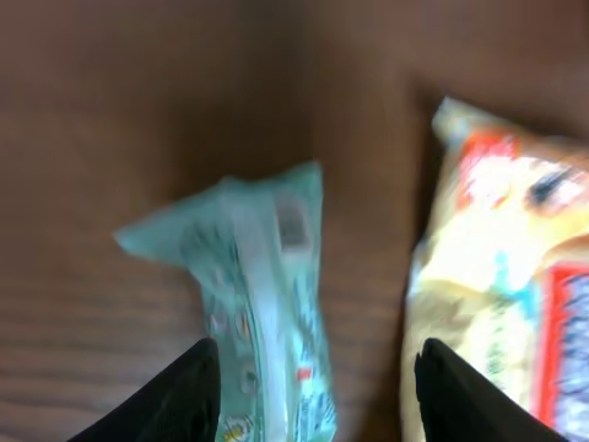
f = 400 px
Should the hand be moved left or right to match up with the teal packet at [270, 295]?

left

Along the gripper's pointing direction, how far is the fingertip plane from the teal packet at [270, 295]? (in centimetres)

4.4

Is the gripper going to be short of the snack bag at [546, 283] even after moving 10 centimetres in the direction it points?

Nope

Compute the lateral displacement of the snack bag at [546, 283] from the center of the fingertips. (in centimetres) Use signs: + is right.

9.3

